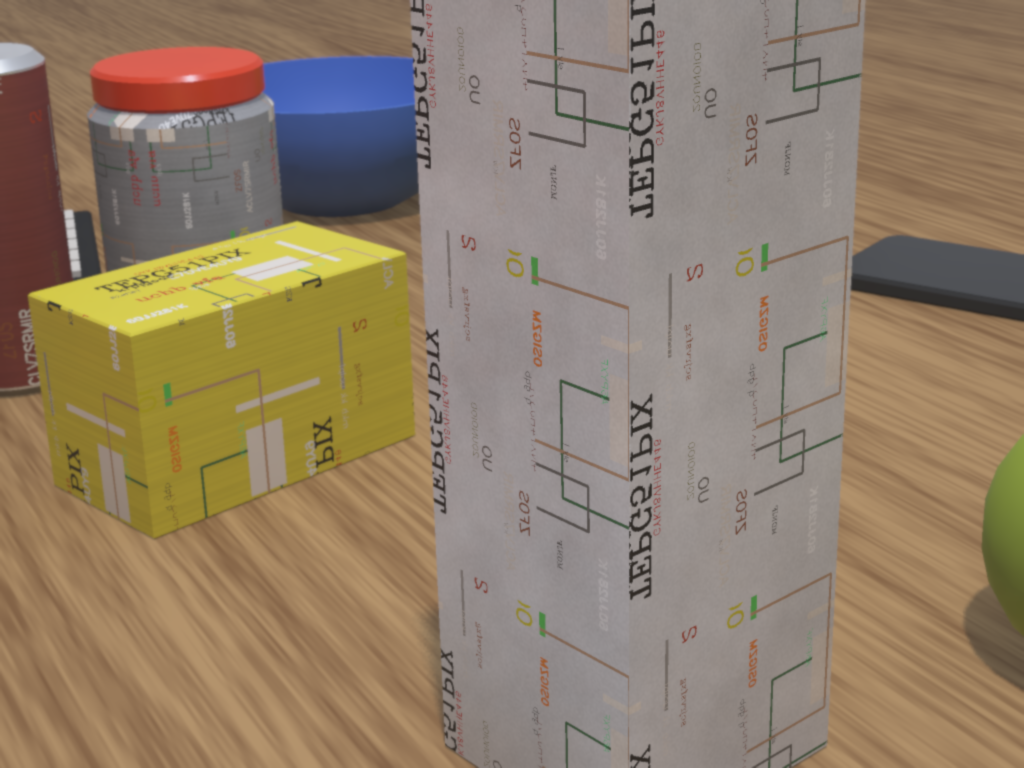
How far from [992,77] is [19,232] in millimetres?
797

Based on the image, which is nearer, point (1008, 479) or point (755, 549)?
point (755, 549)

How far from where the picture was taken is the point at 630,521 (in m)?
0.354

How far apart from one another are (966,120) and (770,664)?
76.2 cm

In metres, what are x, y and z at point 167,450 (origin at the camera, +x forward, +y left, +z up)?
(0.545, 0.112, -0.022)

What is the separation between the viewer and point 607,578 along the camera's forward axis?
36.4cm

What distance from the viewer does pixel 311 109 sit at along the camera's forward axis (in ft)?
3.240

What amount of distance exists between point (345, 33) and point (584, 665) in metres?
1.154

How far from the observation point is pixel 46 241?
25.95 inches

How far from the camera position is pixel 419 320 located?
29.42 inches

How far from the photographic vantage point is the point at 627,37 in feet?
1.038

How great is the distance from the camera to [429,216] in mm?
379

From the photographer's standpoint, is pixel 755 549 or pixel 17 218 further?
pixel 17 218

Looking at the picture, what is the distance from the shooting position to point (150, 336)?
0.529m

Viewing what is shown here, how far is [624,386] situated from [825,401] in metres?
0.068

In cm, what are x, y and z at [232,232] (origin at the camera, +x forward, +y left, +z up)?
(70.3, 11.8, 6.4)

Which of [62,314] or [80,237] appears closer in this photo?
[62,314]
